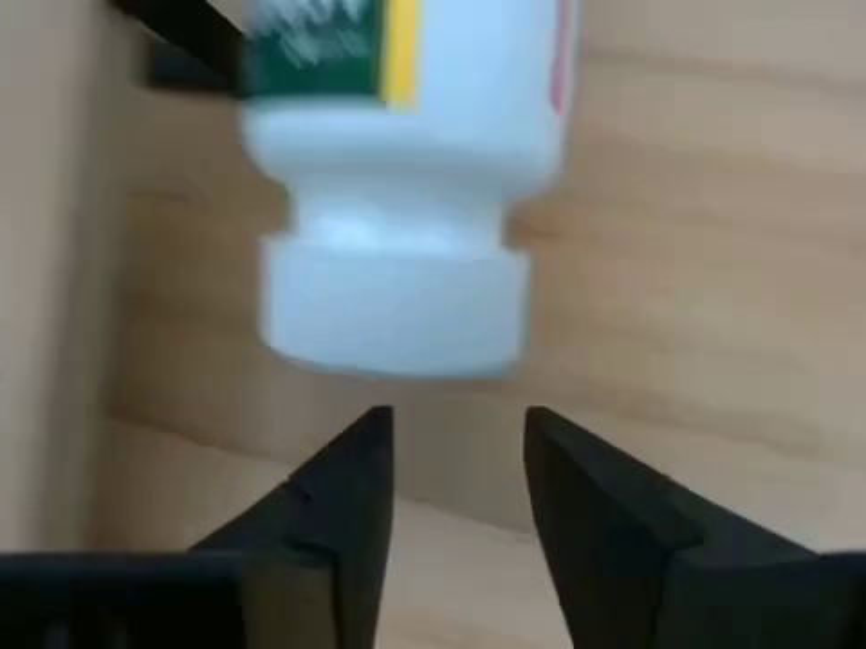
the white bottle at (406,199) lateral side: Left
